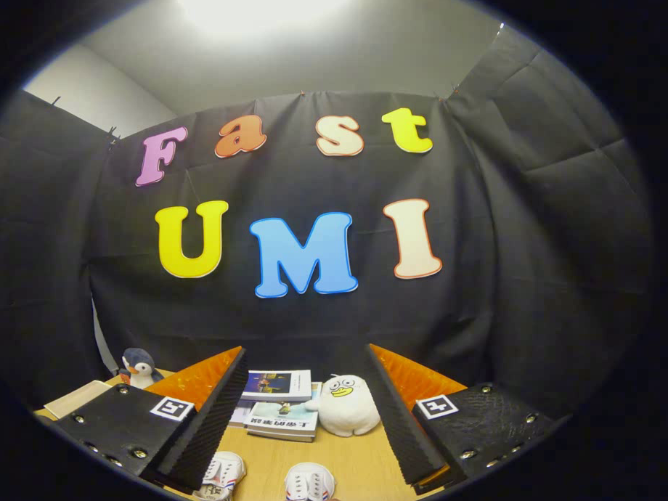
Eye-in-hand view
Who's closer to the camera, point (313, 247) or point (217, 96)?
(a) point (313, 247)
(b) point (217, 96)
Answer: a
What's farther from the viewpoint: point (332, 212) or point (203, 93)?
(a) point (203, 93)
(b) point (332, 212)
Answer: a
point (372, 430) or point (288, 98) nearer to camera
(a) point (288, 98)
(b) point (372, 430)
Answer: b
